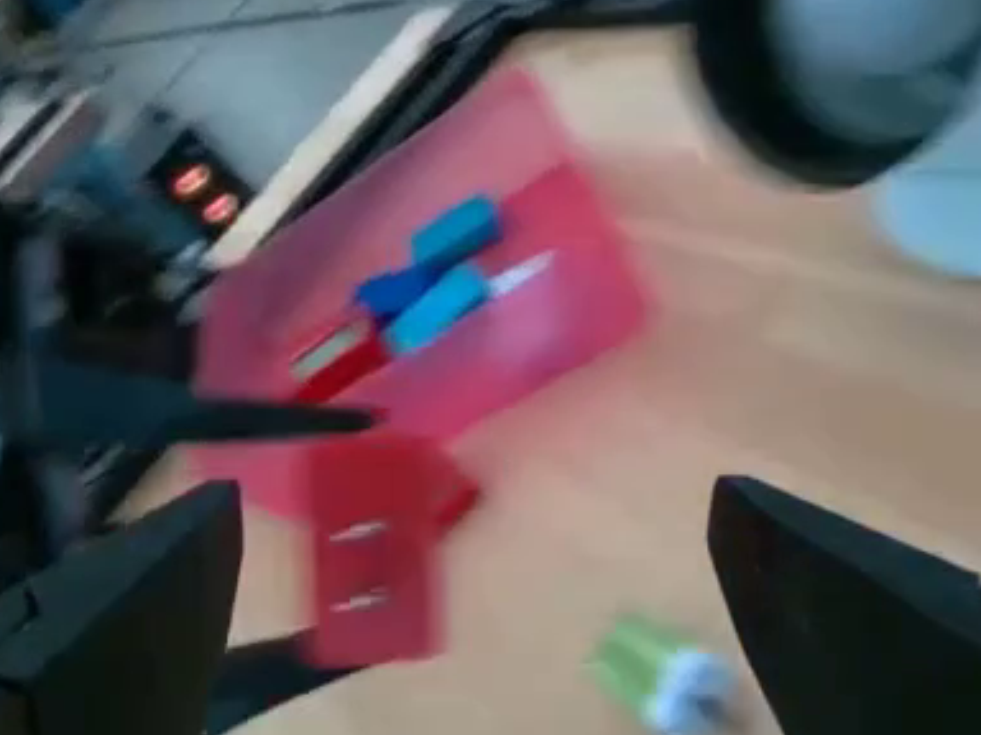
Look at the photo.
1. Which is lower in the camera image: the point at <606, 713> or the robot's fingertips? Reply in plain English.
In the camera image, the point at <606, 713> appears lower than the robot's fingertips.
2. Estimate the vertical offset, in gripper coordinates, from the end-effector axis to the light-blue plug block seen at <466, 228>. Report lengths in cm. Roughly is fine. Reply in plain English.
The gripper's vertical error to the light-blue plug block seen at <466, 228>, expressed in its own frame, is 4 centimetres down.
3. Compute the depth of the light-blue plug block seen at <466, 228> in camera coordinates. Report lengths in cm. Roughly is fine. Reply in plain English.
Seen from the camera, the light-blue plug block seen at <466, 228> lies at a depth of 52 centimetres.
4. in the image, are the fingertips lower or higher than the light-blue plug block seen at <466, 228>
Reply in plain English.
In the image, the fingertips appear lower than the light-blue plug block seen at <466, 228>.
